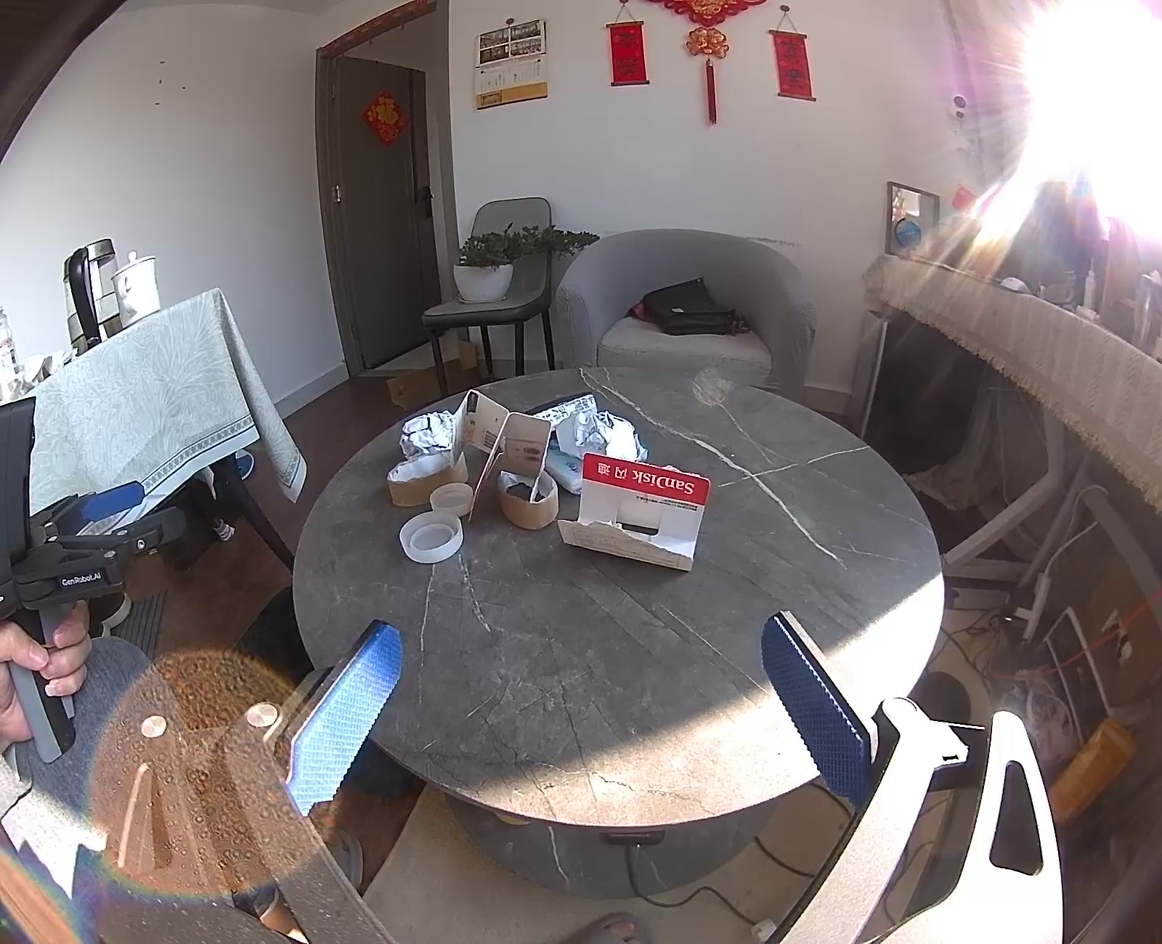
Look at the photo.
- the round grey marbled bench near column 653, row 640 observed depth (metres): 0.206
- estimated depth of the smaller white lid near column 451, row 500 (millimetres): 306
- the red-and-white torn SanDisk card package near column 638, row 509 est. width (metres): 0.074
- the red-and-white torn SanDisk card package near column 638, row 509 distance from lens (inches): 10.4
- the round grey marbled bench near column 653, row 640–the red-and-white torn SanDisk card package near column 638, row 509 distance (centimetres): 8.5
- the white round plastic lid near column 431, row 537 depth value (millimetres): 274
